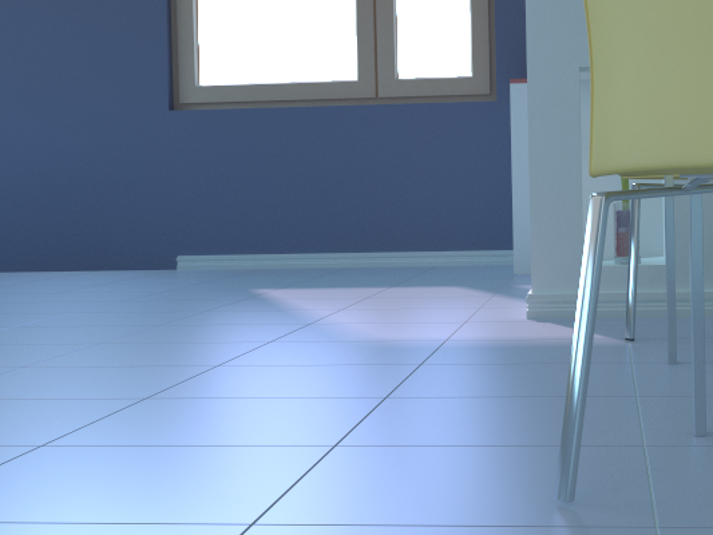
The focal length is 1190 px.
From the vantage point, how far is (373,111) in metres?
5.21

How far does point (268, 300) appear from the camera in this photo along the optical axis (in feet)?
12.1

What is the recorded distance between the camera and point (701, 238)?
57.6 inches

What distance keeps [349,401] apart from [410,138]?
344 centimetres

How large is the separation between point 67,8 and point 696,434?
4.56 meters

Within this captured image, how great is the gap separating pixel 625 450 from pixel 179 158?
419cm

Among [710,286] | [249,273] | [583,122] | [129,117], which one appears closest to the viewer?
[710,286]

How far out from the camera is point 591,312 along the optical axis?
46.4 inches

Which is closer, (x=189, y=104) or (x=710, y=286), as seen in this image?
(x=710, y=286)

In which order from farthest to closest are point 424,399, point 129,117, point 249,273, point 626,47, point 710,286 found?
point 129,117 → point 249,273 → point 710,286 → point 424,399 → point 626,47

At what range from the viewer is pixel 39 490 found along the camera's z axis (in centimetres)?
136

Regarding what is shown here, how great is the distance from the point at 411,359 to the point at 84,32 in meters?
3.65

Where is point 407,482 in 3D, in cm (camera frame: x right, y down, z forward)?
(6, 24, 132)

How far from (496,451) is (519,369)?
662 mm

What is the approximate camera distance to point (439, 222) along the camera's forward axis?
5.18 m

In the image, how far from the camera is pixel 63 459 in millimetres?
1514

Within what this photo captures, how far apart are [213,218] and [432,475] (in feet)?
13.6

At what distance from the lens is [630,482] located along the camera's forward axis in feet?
4.16

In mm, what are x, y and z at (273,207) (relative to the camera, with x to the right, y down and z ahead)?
(-364, -266, 5333)

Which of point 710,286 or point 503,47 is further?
point 503,47

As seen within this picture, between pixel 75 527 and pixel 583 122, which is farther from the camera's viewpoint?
pixel 583 122

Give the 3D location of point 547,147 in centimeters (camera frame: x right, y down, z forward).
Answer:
(47, -30, 290)

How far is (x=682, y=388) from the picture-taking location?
6.03 ft
